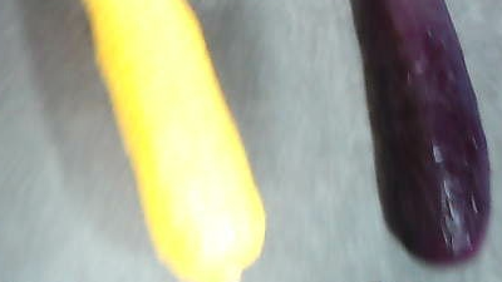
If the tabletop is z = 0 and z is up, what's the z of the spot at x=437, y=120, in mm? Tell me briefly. The spot at x=437, y=120 is 31 millimeters above the tabletop.
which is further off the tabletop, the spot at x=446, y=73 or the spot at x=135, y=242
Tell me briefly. The one that's higher is the spot at x=446, y=73.
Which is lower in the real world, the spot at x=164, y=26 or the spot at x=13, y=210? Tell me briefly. The one that's lower is the spot at x=13, y=210.
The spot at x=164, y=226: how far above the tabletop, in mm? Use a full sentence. Measured up from the tabletop, the spot at x=164, y=226 is at 31 millimeters.
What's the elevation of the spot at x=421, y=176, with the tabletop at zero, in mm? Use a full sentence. Relative to the tabletop, the height of the spot at x=421, y=176 is 26 millimeters.
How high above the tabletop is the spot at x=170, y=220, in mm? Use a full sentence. Relative to the tabletop, the height of the spot at x=170, y=220 is 34 millimeters.
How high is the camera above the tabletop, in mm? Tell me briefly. The lens's height over the tabletop is 233 millimeters.
